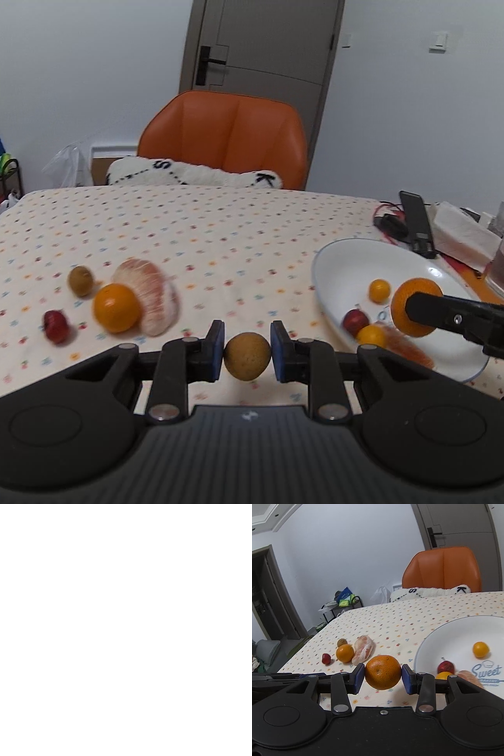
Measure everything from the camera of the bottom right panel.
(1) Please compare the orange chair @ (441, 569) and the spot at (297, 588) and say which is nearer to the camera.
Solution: orange chair @ (441, 569)
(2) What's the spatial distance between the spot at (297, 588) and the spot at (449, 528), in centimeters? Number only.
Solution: 262.2
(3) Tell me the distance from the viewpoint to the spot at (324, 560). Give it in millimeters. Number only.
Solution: 1875
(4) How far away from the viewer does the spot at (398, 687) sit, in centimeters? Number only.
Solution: 20.0
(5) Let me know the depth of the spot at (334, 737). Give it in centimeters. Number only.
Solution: 3.9
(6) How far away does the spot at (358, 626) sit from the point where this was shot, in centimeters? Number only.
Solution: 43.9
